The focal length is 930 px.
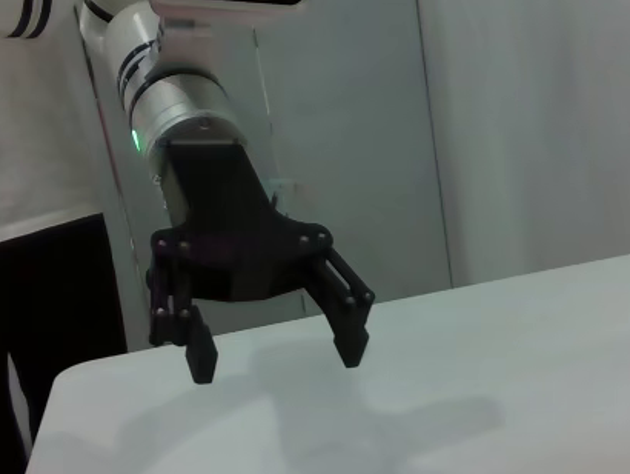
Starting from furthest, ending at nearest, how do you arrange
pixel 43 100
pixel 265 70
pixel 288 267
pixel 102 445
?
pixel 265 70 → pixel 43 100 → pixel 102 445 → pixel 288 267

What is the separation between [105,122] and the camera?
170.9cm

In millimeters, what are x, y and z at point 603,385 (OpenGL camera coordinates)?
(193, -99, -622)

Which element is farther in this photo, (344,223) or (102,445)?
(344,223)

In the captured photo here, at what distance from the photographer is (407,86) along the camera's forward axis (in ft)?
5.88

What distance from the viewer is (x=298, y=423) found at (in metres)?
0.63

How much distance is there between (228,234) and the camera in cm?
43.5

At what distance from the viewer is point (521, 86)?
1335 millimetres

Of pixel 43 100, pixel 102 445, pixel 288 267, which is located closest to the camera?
pixel 288 267

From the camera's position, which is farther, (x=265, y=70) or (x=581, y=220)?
(x=265, y=70)

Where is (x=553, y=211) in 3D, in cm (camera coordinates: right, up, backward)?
(33.6, 3.6, -131.0)

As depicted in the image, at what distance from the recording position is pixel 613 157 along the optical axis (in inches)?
43.93

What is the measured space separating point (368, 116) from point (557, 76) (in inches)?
24.70

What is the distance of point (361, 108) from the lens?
1.80 meters

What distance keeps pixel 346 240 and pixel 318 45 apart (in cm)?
39.3

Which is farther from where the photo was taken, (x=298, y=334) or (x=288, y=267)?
(x=298, y=334)

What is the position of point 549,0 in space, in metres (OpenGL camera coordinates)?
(0.299, 0.301, -1.201)

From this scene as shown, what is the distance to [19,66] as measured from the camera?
42.74 inches

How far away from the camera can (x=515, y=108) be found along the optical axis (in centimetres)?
136.9

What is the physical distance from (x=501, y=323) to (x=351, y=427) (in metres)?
0.19

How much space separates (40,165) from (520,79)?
670 mm

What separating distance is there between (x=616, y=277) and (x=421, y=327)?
187 millimetres

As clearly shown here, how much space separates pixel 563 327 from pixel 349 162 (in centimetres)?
114.1
